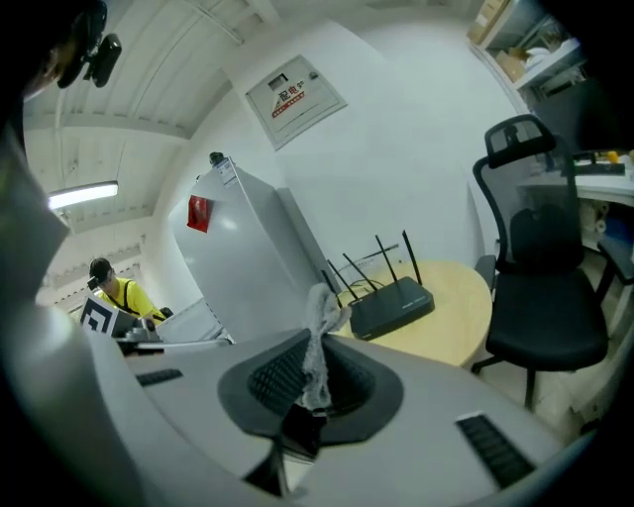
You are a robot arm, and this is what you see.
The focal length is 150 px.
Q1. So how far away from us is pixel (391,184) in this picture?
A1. around 686 millimetres

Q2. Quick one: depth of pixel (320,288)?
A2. around 135 millimetres

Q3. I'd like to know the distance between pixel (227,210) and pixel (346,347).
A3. around 681 millimetres

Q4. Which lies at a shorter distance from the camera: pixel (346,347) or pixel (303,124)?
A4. pixel (346,347)

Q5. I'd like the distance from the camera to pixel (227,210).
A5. around 578 millimetres

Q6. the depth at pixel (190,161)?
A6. around 1152 millimetres

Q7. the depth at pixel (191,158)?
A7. around 1140 millimetres

